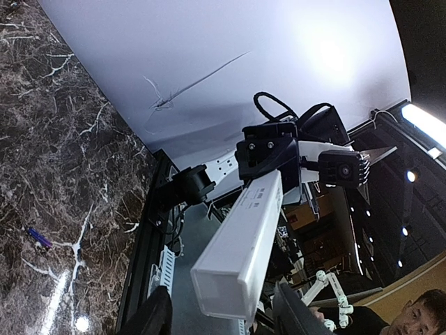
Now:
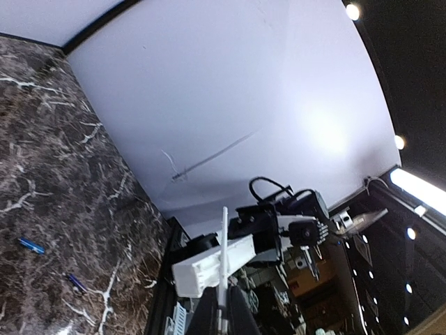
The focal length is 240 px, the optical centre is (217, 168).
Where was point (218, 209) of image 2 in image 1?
[210, 138]
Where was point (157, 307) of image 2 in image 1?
[140, 254]
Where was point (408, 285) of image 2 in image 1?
[404, 228]
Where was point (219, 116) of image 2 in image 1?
[206, 34]
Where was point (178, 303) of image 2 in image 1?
[165, 247]
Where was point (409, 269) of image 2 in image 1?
[406, 212]
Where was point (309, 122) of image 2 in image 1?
[310, 43]
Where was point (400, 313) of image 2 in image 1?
[394, 255]
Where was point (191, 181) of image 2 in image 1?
[178, 107]
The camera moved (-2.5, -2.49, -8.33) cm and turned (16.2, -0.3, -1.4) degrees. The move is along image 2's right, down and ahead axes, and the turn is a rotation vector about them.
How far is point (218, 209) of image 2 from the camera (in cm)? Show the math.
In image 1: (210, 138)
Lens distortion: small
With the camera's turn undone = (210, 138) rotated by (-16.2, 0.3, 1.4) degrees = (211, 206)
Disparity in x = 211 - 218 = -7 px, too small to triangulate
Estimated depth ≈ 86.1 cm
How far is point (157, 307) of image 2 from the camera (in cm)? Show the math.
In image 1: (140, 254)
Lens distortion: too large to triangulate
Estimated depth ≈ 46.9 cm
